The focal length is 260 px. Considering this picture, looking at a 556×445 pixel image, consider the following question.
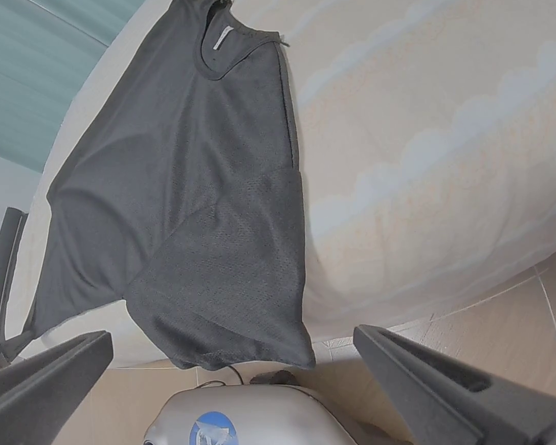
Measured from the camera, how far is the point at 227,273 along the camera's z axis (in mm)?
155

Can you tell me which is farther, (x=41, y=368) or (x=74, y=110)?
(x=74, y=110)

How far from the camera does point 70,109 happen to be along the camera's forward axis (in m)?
1.068

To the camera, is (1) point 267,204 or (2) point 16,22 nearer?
(1) point 267,204

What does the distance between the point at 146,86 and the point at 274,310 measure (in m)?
0.388

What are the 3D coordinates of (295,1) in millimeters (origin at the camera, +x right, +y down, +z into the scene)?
(25, -202, 200)

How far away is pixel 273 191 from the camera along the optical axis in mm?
148

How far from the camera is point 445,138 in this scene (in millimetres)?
108

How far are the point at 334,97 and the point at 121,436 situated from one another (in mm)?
1281

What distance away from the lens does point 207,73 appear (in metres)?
0.239

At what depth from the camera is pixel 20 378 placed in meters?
0.042

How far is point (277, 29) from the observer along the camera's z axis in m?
0.201

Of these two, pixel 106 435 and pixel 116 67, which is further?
pixel 106 435

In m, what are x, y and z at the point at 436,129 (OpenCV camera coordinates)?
(0.074, -0.040, 0.111)

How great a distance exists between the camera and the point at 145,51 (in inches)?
14.54

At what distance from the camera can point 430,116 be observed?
4.46 inches

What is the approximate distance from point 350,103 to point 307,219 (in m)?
0.069

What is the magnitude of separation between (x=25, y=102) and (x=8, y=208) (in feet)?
3.355

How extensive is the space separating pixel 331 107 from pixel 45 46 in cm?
203.5

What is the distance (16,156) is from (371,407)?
2.993m

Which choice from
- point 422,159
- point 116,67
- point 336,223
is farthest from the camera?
point 116,67

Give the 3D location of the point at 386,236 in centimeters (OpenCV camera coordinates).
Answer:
(5.3, 0.7, 12.8)

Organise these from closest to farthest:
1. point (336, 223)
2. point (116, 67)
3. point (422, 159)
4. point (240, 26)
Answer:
point (422, 159) → point (336, 223) → point (240, 26) → point (116, 67)
